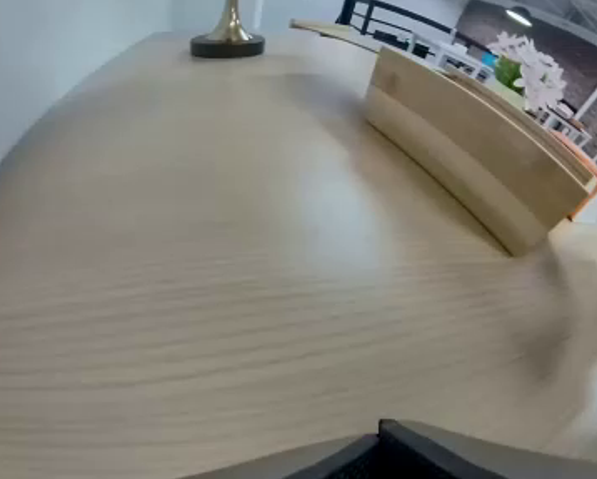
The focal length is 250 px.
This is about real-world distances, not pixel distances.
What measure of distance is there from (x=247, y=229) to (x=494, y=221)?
197 mm

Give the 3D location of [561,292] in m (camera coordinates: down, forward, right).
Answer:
(0.035, 0.143, 0.231)

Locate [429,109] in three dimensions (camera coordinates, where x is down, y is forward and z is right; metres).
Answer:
(-0.125, 0.206, 0.109)

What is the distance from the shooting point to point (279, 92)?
31.7 centimetres

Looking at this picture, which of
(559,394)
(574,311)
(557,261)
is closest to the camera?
(559,394)

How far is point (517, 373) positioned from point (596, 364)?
0.106m

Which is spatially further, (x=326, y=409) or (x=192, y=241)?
(x=192, y=241)

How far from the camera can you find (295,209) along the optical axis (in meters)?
0.181

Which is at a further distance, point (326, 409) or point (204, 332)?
point (204, 332)

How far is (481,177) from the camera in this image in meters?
0.179

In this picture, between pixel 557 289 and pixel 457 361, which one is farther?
pixel 557 289

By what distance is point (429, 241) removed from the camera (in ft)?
0.558

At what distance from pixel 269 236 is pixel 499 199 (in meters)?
0.183

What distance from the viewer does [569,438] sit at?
64 millimetres

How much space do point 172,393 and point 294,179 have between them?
161 millimetres

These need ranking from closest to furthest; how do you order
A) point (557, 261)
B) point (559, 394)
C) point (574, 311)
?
point (559, 394) < point (574, 311) < point (557, 261)

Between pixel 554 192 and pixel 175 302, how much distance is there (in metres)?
0.257

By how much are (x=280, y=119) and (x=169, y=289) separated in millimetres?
203

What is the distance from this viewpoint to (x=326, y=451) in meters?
0.073

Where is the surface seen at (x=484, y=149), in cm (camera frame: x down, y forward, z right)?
(-8.3, 17.0, 14.3)

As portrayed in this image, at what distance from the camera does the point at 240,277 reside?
0.474 feet

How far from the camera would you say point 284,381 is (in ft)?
0.352

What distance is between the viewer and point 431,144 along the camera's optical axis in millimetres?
216
